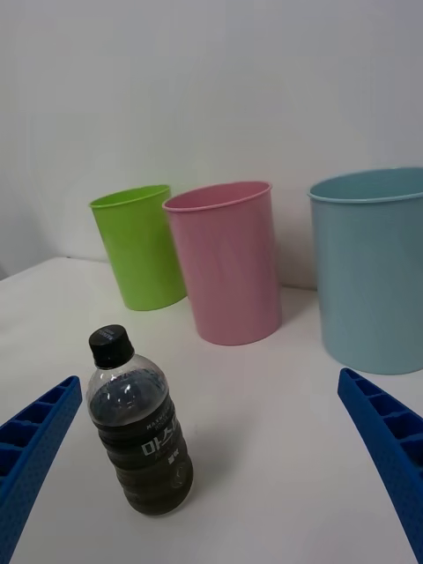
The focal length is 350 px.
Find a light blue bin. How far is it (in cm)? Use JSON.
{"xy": [374, 269], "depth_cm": 37.0}
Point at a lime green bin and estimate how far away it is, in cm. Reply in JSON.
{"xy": [138, 247], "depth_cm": 63.7}
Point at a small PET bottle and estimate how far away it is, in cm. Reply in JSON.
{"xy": [138, 425], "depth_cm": 27.1}
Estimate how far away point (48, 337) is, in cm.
66.7
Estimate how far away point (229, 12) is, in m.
0.52
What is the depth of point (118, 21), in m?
0.64
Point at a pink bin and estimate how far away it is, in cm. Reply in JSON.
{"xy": [226, 261], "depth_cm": 47.4}
